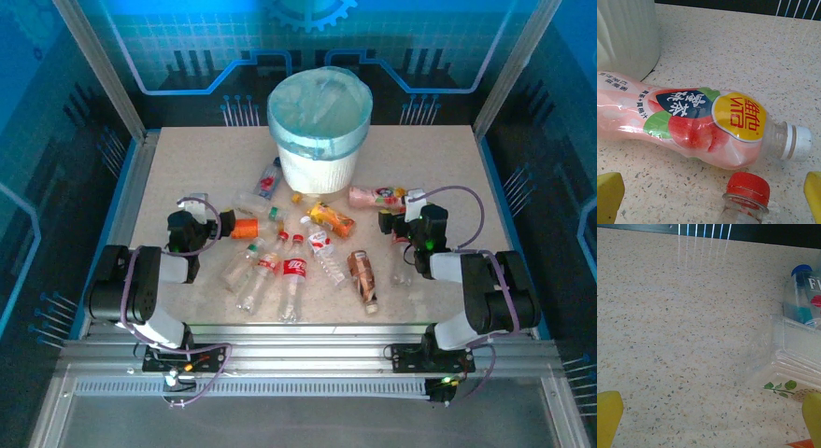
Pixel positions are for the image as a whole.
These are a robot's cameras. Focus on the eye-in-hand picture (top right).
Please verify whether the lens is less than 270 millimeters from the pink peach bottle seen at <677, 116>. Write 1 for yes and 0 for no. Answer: 1
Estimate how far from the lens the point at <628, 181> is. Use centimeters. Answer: ~16.5 centimeters.
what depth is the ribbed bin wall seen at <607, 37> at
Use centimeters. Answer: ~18.0 centimeters.
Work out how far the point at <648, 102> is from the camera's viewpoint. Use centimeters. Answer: ~14.6 centimeters.
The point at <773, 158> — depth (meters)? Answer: ~0.182 meters.
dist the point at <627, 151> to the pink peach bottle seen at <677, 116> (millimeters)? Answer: ~85 millimeters.
